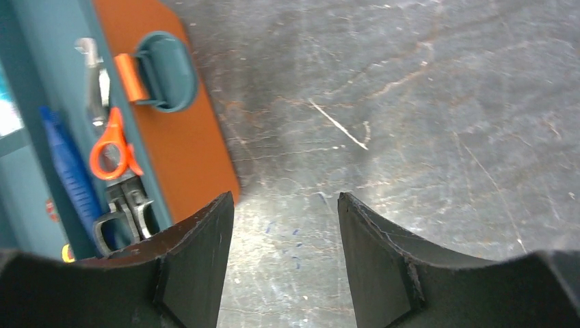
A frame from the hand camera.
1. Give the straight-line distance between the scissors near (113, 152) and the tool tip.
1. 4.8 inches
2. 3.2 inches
1
